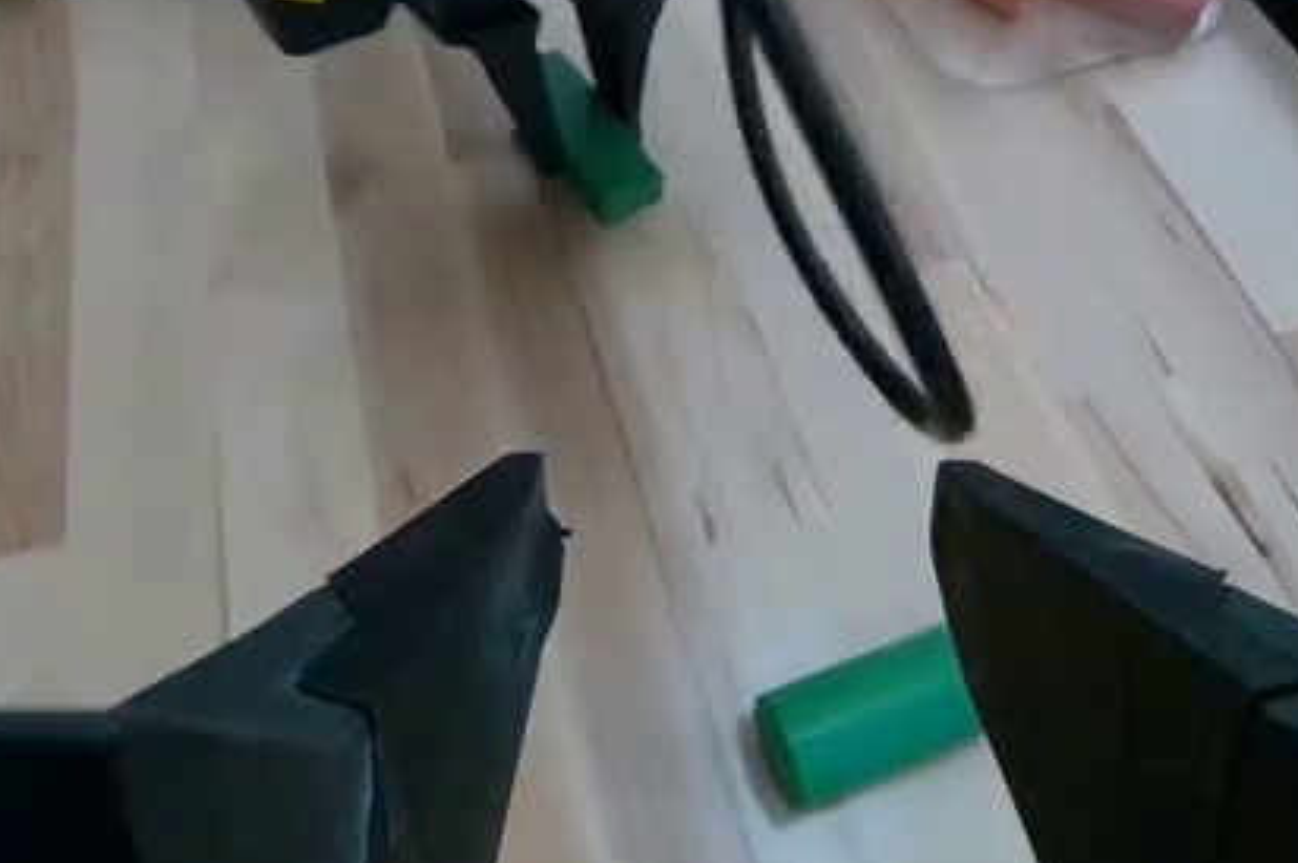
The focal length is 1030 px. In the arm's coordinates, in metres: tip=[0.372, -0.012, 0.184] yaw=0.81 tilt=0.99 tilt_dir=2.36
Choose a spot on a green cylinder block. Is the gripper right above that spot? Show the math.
Green cylinder block: at (867, 716)
Spot straight below the gripper: (671, 825)
Error right in the image ≈ 0.047 m
Error up in the image ≈ 0.021 m
Image right, in the arm's axes = (cos(yaw), sin(yaw)) = (cos(0.81), sin(0.81)) = (0.689, 0.724)
Image up, in the arm's axes = (-sin(yaw), cos(yaw)) = (-0.724, 0.689)
Move = error right · image right + error up · image up = 0.047 · (0.689, 0.724) + 0.021 · (-0.724, 0.689) = (0.017, 0.048) m
Target = tip + move = (0.372, -0.012) + (0.017, 0.048) = (0.389, 0.036) m
Length of the move = √(0.017² + 0.048²) = 0.051 m
Lined up (within 0.02 m)? 0.051 ≥ 0.02, so no
